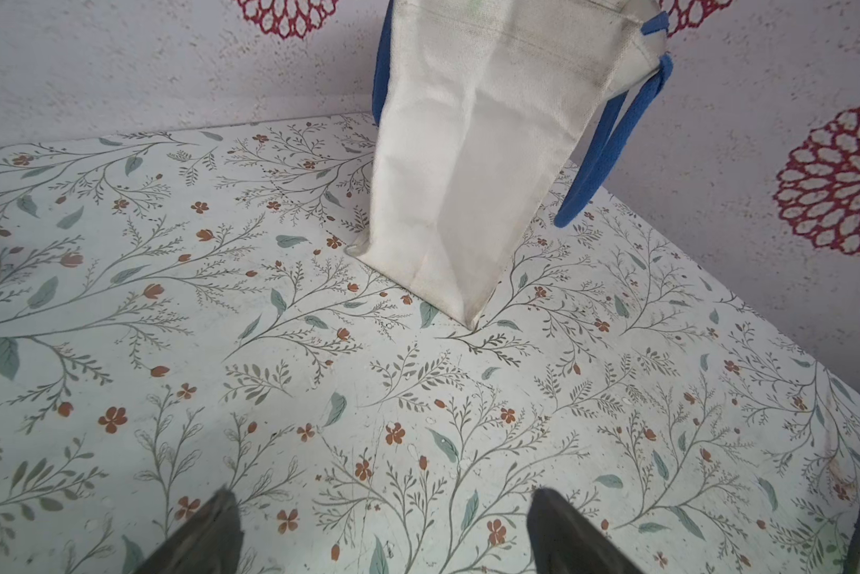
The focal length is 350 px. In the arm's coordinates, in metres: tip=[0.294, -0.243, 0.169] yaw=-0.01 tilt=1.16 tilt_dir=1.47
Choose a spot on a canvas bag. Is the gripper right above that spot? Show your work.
Canvas bag: at (506, 67)
Where the gripper would land: (342, 566)
Offset right in the picture ≈ 0.064 m
Offset up in the picture ≈ 0.228 m
Picture right, in the arm's axes = (cos(yaw), sin(yaw)) = (cos(-0.01), sin(-0.01)) = (1.000, -0.010)
Picture up, in the arm's axes = (-sin(yaw), cos(yaw)) = (0.010, 1.000)
Move = offset right * picture right + offset up * picture up = 0.064 * (1.000, -0.010) + 0.228 * (0.010, 1.000) = (0.066, 0.227) m
New position = tip + move = (0.294, -0.243) + (0.066, 0.227) = (0.360, -0.016) m
Distance to move = sqrt(0.066^2 + 0.227^2) = 0.236 m
Lined up (within 0.02 m)? 0.236 >= 0.02, so no
